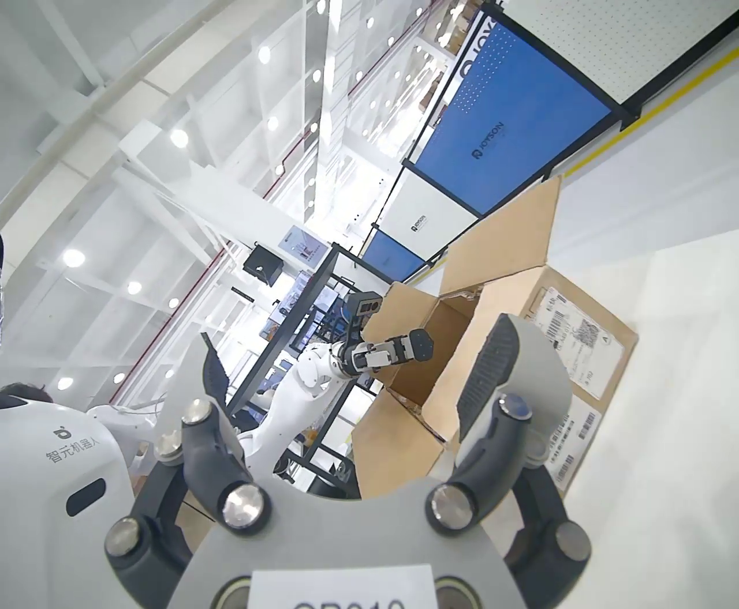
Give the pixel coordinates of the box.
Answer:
[539,319]

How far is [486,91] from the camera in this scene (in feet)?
6.474

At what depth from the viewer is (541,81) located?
1750 millimetres

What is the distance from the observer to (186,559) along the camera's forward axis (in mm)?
61

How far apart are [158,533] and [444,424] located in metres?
0.321

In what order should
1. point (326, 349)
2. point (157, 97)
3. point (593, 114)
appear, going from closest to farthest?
point (326, 349), point (593, 114), point (157, 97)

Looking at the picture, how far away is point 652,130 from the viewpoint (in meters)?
1.398

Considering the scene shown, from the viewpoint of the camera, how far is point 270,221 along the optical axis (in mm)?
3691

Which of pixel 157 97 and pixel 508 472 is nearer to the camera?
pixel 508 472

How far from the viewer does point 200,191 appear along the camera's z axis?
3655mm

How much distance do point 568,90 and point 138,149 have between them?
4204 millimetres

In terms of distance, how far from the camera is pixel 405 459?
0.350 meters

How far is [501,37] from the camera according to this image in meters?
1.661

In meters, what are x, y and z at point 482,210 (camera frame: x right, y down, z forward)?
(1.311, -0.921, 2.985)

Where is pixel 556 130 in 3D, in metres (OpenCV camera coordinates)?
(1.452, -1.233, 1.978)

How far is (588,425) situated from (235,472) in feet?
1.359

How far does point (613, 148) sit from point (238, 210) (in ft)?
12.475

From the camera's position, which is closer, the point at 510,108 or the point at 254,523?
the point at 254,523
